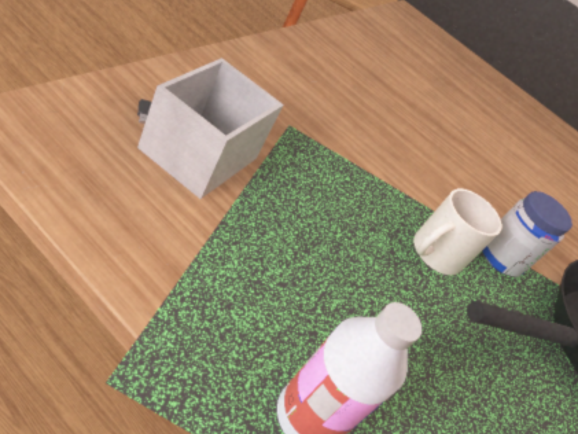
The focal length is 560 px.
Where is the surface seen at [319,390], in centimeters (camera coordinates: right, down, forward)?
(2.3, 12.9, 43.0)

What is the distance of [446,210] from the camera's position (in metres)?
0.655

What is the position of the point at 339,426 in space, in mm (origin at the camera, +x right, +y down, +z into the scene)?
(39, 160, 442)

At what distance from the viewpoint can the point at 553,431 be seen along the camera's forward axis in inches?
23.49

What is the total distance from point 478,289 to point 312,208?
232 millimetres

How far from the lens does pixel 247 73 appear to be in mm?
808

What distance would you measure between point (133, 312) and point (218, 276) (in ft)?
0.300

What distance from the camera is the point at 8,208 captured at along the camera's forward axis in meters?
0.531

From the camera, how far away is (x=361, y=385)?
0.402m

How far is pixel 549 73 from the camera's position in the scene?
1.162 m

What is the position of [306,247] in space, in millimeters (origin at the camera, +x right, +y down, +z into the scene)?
(20, 34, 625)

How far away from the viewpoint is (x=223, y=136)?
0.551 metres

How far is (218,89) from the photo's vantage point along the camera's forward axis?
0.660 m

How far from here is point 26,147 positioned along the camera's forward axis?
56.0 cm
